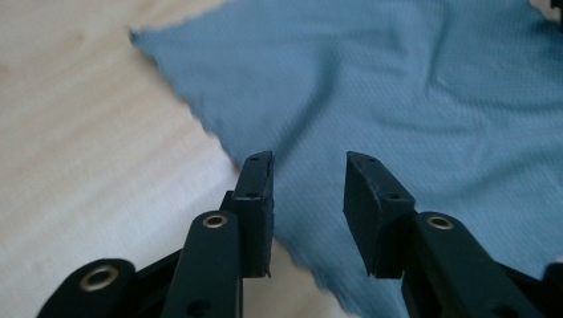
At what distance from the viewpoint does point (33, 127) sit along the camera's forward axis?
14.6cm

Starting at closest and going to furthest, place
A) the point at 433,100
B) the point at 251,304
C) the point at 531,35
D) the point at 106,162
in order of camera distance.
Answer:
1. the point at 251,304
2. the point at 106,162
3. the point at 433,100
4. the point at 531,35

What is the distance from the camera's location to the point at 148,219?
0.130 meters

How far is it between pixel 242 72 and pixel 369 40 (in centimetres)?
8.3

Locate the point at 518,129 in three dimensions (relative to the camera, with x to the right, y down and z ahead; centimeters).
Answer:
(13.2, -1.7, 15.9)

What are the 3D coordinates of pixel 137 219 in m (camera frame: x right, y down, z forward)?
(-0.065, 0.027, 0.130)

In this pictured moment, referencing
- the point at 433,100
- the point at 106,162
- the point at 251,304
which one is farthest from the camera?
the point at 433,100

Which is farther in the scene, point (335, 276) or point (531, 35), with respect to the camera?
point (531, 35)

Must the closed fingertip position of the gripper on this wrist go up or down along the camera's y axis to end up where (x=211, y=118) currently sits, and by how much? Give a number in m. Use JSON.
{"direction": "up", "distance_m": 0.029}

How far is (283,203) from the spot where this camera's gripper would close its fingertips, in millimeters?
27

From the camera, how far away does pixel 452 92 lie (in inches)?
6.57

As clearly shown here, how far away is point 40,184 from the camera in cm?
13.4

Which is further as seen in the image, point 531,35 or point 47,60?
point 531,35

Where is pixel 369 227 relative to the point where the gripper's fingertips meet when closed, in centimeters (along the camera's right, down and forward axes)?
(1.5, 1.2, -3.3)

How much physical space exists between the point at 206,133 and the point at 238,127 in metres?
0.017

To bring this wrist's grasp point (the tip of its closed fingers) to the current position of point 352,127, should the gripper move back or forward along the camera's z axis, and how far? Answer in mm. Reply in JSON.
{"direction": "forward", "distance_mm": 41}

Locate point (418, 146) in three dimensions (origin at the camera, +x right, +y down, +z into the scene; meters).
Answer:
(0.072, -0.007, 0.151)

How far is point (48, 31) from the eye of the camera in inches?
6.84

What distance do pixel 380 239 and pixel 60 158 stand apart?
151 mm

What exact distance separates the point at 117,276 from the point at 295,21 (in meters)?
0.176

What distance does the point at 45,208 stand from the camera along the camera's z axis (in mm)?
130

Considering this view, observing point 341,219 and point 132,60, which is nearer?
point 341,219

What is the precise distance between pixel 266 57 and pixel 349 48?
0.172ft

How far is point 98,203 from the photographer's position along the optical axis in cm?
13.2

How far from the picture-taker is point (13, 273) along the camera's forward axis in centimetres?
11.8

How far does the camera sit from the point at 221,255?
0.059 m

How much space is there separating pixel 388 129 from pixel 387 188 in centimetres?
8.5
